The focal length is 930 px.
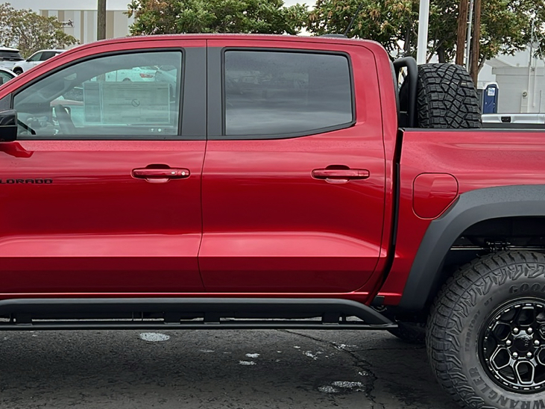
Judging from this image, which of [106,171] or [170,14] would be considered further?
[170,14]

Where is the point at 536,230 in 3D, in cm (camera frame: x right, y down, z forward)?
(129, 13, 467)

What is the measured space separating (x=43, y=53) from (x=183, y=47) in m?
27.8

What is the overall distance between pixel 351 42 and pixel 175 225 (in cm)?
128

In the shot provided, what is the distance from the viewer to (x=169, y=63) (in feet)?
14.6

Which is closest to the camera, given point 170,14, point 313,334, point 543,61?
point 313,334

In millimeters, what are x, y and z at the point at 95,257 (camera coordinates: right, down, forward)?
(-806, 240, 4216)

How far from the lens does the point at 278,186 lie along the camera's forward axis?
427 centimetres

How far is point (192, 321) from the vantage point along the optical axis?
14.8 feet

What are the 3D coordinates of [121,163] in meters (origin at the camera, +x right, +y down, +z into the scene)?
(-0.69, -0.19, 4.23)

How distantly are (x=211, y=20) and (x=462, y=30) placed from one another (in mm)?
28755

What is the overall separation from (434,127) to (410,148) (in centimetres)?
27

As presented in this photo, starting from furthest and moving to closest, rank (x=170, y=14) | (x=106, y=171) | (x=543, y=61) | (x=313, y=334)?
(x=543, y=61) > (x=170, y=14) > (x=313, y=334) > (x=106, y=171)

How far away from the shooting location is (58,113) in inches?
171

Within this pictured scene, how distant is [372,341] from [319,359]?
0.58 meters

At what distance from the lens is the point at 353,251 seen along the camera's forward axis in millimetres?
4345

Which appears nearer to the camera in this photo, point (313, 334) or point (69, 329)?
point (69, 329)

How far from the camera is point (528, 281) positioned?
14.3ft

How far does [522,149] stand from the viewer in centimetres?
442

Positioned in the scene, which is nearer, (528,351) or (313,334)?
(528,351)

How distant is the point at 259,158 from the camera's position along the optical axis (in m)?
4.30

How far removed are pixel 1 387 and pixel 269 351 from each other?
1.67m

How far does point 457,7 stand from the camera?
40743mm
